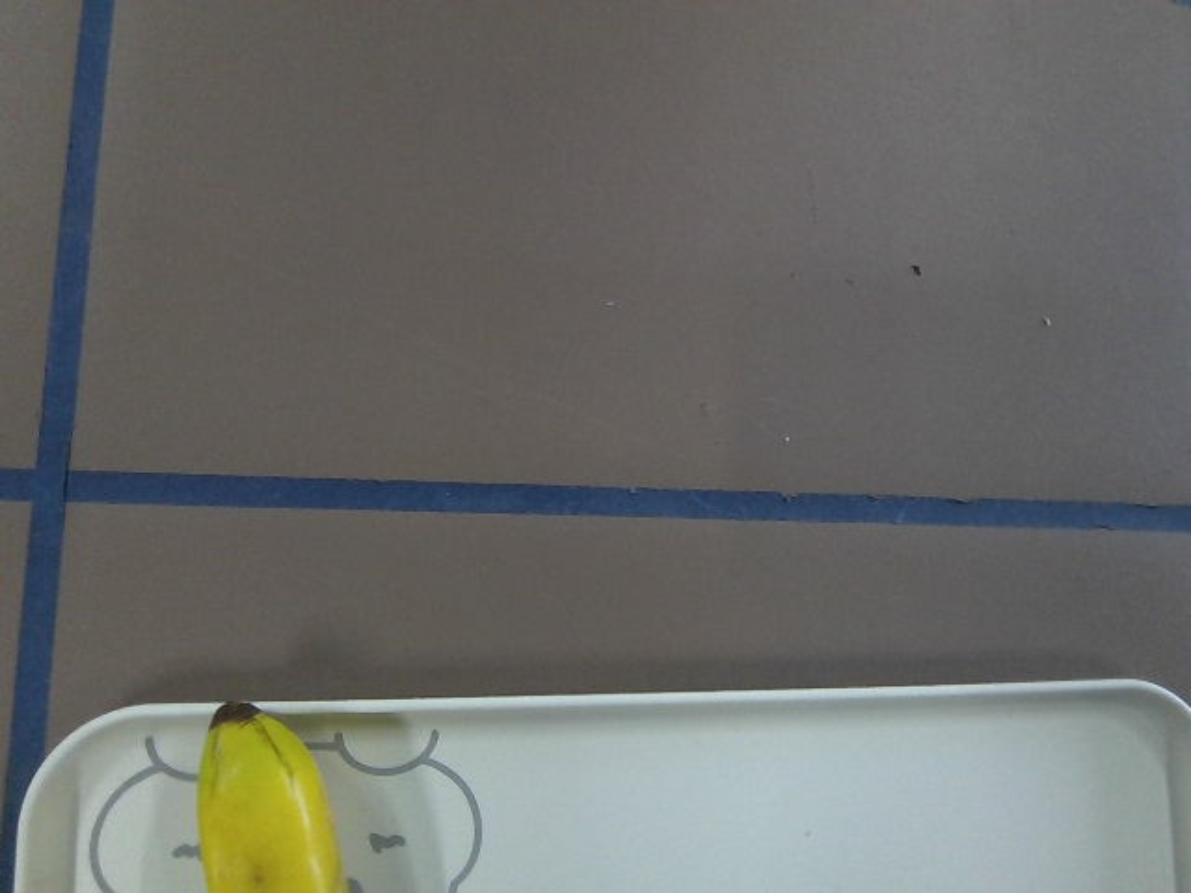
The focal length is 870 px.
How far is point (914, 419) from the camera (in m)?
0.31
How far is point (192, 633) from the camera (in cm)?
26.5
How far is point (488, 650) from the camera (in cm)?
27.6
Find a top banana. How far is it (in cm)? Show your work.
Pixel: (267, 828)
Edges: (198, 797), (326, 797)
Size in the image = 326 - 198 = 128 px
Actual size ≈ 3.3 cm
Distance from the camera = focal length · actual size / size in the image = 870 · 3.3 / 128 = 22.4 cm
